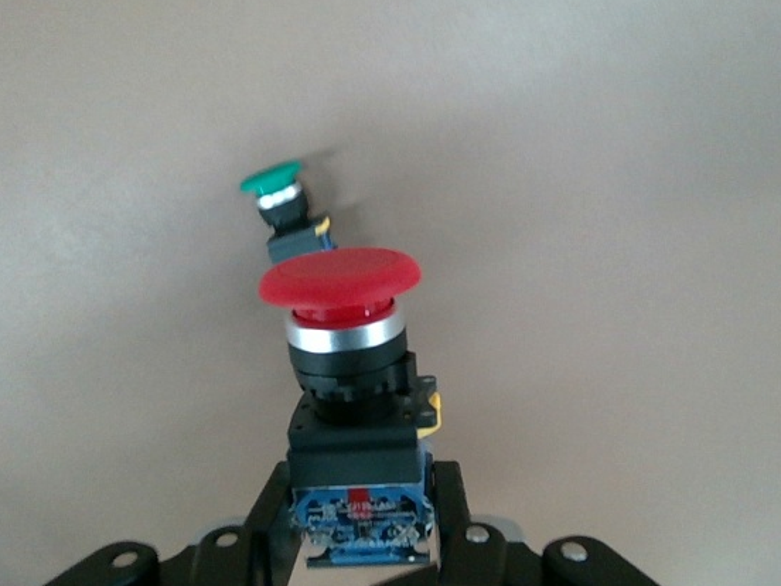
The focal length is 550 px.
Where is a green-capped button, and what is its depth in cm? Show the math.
Pixel: (278, 177)
Edges: (241, 192), (301, 168)
Apparent span = sqrt((301 - 241)**2 + (192 - 168)**2) = 65 px
Physical span ~ 3.7 cm
Depth = focal length * physical span / apparent span = 550 * 3.7 / 65 = 31.3 cm
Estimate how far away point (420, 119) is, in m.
0.322
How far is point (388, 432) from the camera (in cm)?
13.5
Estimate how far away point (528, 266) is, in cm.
35.0
